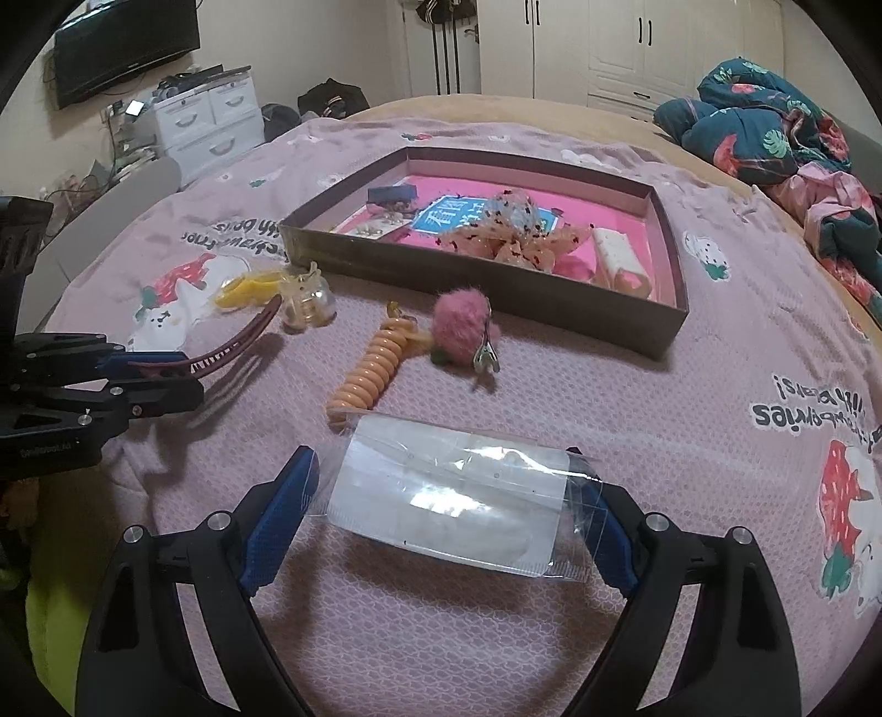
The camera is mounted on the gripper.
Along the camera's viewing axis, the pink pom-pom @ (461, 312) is 0.172 metres out.
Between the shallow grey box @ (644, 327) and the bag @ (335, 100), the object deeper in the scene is the bag.
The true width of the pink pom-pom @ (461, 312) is 0.027 metres.
